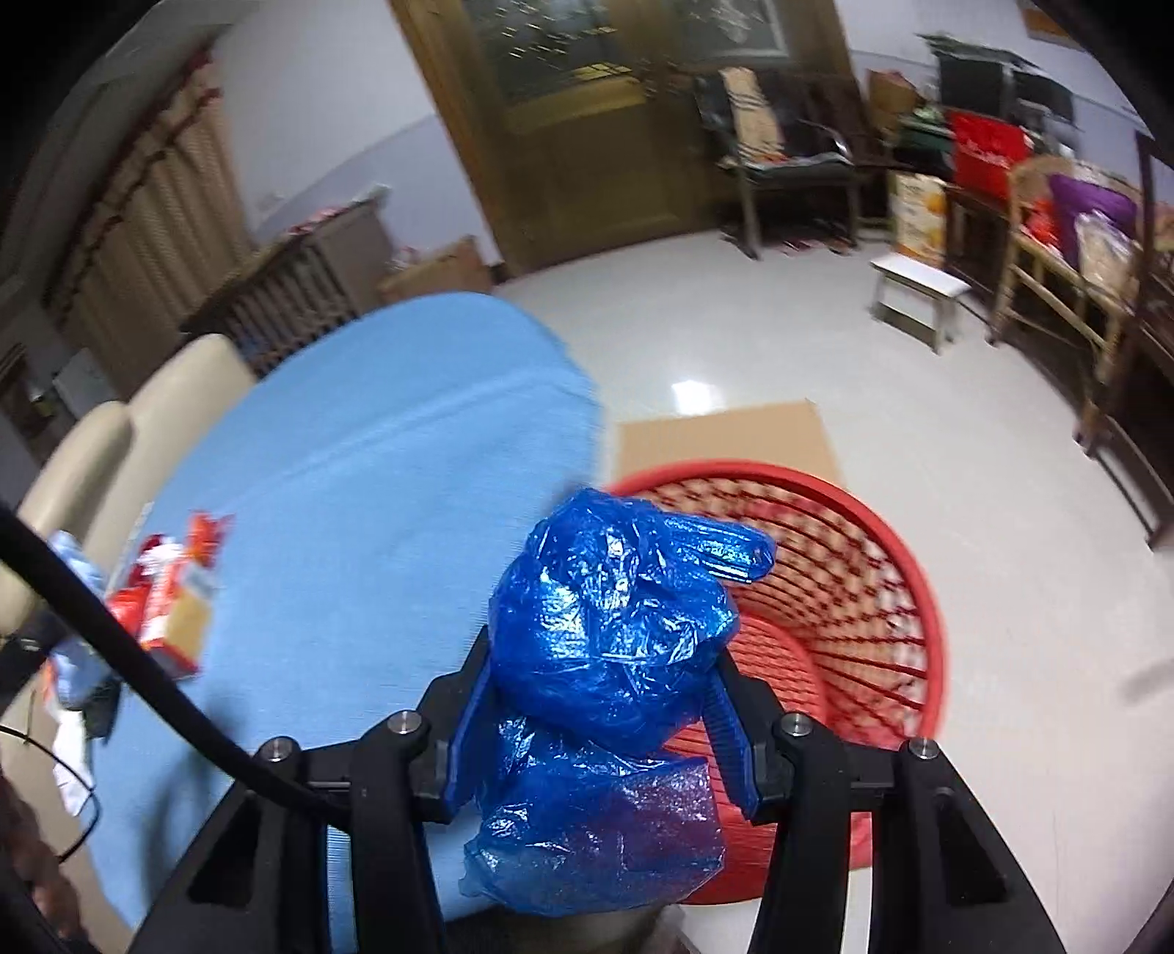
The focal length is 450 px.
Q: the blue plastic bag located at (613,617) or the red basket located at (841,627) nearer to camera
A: blue plastic bag
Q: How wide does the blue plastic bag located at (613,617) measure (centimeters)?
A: 5.0
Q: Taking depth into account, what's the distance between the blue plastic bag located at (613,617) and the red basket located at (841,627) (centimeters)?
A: 23.6
